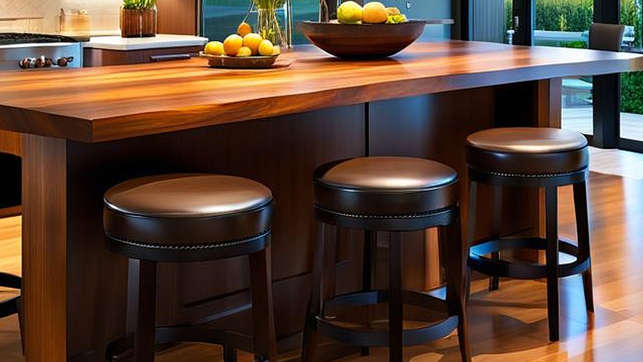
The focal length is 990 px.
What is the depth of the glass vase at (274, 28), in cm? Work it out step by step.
Endpoints: (281, 8), (281, 49)
True size: about 15.5 cm
Apparent size = 49 - 8 = 41 px
Distance from the camera = focal length * true size / apparent size = 990 * 15.5 / 41 = 374.3 cm
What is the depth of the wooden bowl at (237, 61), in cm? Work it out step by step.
Endpoints: (206, 62), (276, 62)
True size: about 25.3 cm
Apparent size = 276 - 206 = 70 px
Distance from the camera = focal length * true size / apparent size = 990 * 25.3 / 70 = 357.8 cm
